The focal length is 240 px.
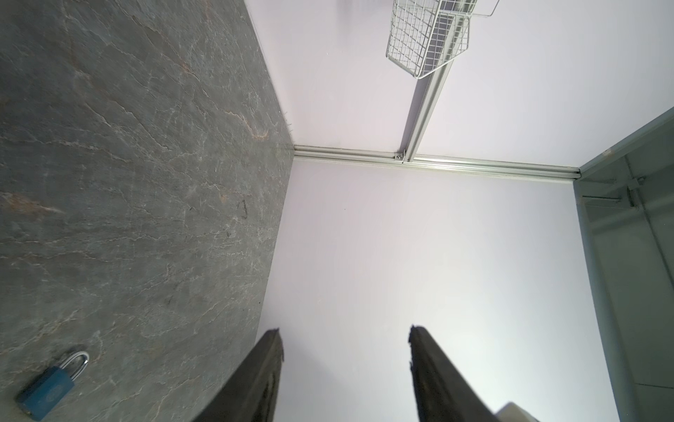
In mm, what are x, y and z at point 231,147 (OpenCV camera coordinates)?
(-192, -99, 414)

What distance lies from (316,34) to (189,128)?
0.336 m

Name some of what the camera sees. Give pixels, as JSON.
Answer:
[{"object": "blue padlock", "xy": [51, 387]}]

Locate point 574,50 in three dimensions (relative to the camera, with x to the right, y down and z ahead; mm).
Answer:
(460, -290, 465)

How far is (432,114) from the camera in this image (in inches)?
25.42

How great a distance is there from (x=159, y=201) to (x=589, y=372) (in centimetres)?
101.2

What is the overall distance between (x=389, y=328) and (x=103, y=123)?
68.1 cm

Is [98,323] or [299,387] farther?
[299,387]

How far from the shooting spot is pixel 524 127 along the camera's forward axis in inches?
25.93

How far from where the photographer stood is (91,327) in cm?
21.4

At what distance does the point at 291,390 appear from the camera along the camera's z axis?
0.594 metres

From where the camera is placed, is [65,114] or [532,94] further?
[532,94]

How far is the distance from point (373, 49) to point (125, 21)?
1.409ft

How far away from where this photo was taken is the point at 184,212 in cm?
31.5

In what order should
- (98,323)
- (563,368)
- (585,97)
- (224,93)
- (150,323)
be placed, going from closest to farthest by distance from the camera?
(98,323) → (150,323) → (224,93) → (585,97) → (563,368)

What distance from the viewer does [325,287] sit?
683 millimetres

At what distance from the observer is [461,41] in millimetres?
435

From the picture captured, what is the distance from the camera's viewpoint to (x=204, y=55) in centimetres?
32.9
